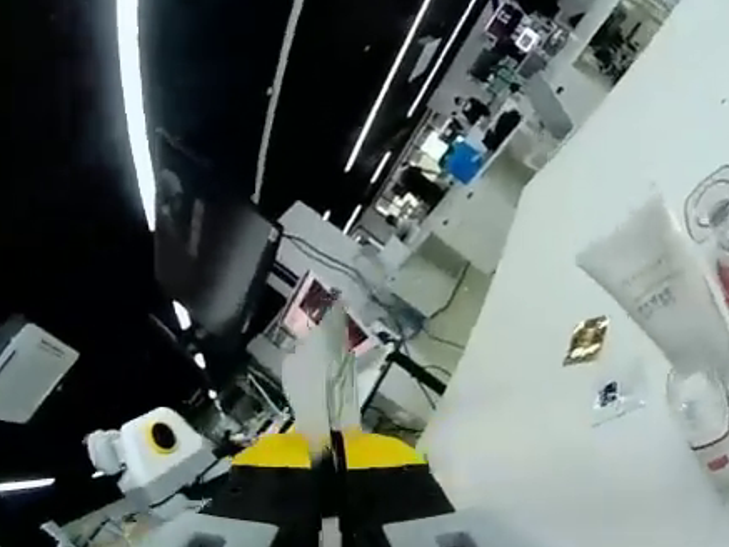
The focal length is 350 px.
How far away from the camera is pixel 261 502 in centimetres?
6.6

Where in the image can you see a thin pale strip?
(324, 376)

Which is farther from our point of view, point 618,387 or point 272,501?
point 618,387

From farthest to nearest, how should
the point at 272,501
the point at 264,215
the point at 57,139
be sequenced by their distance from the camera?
the point at 57,139 → the point at 264,215 → the point at 272,501

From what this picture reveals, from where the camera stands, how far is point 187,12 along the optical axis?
161.8 cm

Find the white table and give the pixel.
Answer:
(636, 541)

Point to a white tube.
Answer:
[653, 282]

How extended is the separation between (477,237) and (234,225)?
2.618 m

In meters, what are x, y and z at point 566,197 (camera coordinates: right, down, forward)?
(0.473, -0.174, 0.712)

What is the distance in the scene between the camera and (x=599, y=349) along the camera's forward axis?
1.115 feet

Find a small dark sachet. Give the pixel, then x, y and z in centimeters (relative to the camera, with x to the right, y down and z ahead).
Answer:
(614, 394), at (25.4, 11.8, 27.3)

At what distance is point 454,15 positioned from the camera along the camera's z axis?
4473 mm

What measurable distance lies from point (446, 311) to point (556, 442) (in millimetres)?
3518

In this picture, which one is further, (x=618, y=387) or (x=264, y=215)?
(x=264, y=215)

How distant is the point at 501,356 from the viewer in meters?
0.566

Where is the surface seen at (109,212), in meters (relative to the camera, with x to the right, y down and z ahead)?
(-1.931, -0.475, 2.151)

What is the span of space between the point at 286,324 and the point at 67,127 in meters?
1.892

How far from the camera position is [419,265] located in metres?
3.890

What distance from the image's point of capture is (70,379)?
2.592 m

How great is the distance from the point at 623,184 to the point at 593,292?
0.233 meters

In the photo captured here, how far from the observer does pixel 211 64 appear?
2.163 metres

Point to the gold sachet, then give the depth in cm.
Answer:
(586, 341), 37.4 cm
